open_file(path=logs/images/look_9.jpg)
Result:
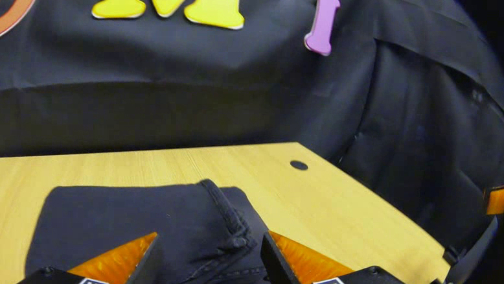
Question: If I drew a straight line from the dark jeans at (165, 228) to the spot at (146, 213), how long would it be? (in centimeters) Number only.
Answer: 4.2

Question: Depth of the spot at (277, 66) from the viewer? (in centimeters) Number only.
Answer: 50.2

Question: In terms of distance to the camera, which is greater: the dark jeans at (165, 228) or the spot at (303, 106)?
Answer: spot at (303, 106)

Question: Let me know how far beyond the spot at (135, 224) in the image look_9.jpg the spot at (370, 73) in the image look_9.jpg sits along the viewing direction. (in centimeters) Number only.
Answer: 51.2

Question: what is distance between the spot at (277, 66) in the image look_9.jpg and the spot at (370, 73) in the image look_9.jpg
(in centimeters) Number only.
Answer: 50.0

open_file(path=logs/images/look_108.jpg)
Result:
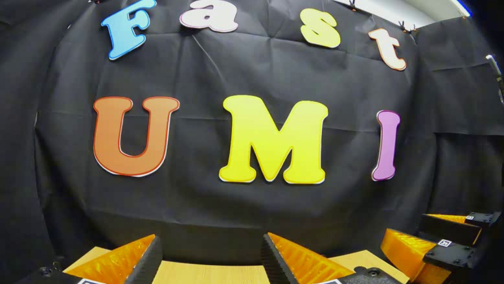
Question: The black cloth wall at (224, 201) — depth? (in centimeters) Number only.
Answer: 55.1

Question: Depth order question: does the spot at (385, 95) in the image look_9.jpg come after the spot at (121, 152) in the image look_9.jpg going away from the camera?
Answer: yes

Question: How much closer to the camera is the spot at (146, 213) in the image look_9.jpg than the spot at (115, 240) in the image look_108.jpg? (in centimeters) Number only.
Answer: 24.9

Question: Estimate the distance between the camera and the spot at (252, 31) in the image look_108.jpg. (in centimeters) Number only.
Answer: 58.0

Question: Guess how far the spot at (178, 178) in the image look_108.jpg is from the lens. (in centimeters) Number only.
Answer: 54.4

